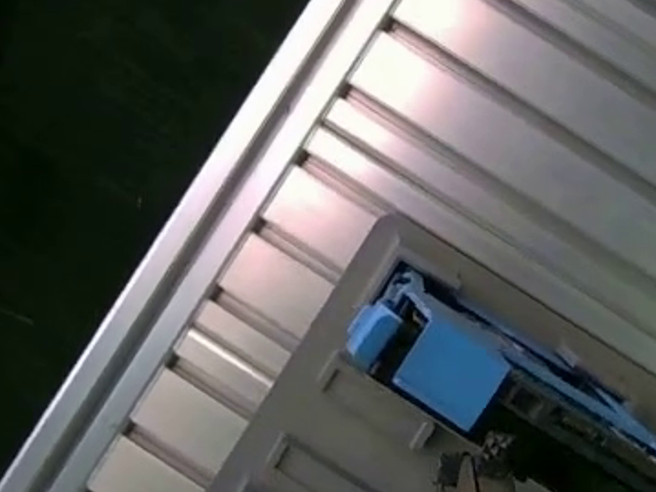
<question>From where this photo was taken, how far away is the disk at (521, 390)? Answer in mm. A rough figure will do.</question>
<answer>Estimated at 202 mm.</answer>
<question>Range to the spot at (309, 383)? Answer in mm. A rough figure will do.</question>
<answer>I'd say 356 mm.</answer>
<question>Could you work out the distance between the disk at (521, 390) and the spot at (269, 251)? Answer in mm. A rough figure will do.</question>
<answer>approx 186 mm</answer>
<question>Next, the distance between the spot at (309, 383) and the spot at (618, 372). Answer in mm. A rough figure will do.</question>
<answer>My estimate is 149 mm.</answer>
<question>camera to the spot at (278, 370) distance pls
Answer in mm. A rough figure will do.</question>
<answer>Looks like 366 mm.</answer>
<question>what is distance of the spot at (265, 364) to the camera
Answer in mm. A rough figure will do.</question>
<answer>Around 367 mm.</answer>
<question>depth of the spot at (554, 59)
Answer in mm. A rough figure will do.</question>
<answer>About 340 mm from the camera.</answer>
